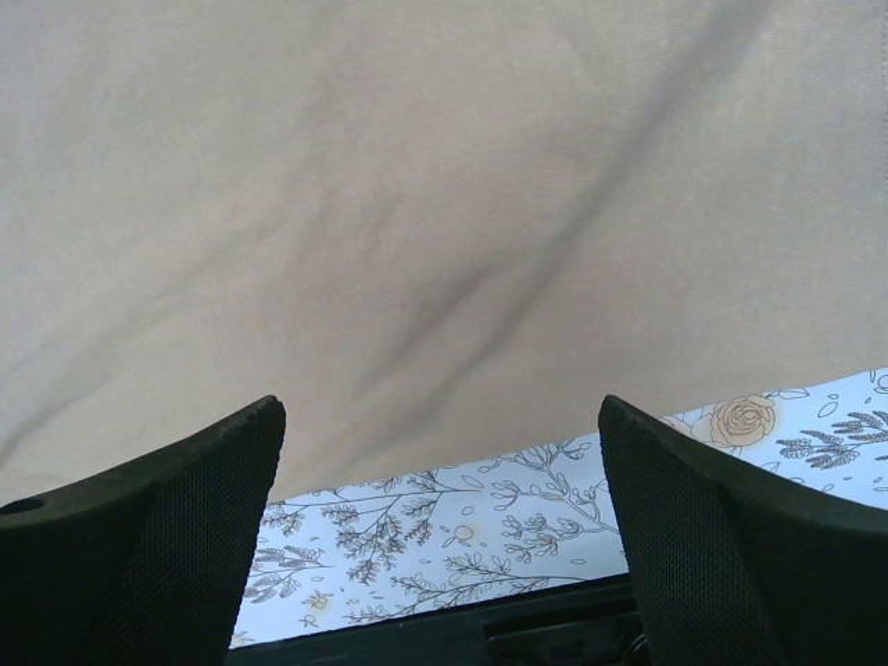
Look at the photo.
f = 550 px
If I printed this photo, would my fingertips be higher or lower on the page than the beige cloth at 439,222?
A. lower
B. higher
A
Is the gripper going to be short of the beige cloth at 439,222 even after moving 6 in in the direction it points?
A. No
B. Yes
A
